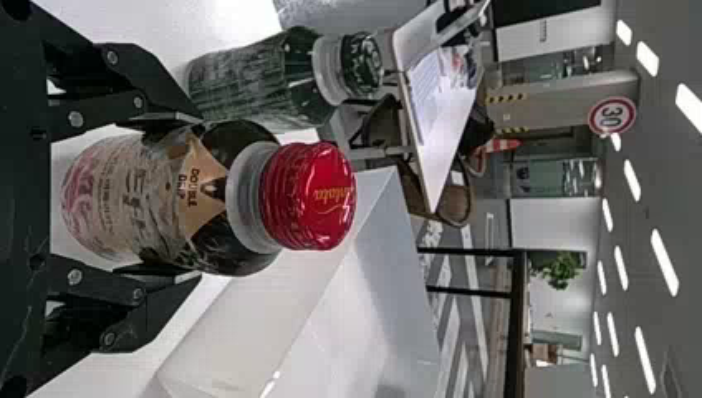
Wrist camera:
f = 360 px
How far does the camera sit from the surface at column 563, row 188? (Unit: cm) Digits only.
1059.5
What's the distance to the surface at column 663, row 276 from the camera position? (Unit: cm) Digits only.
562.3
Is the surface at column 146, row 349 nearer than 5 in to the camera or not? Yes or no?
No
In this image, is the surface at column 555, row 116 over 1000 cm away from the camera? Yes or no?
No
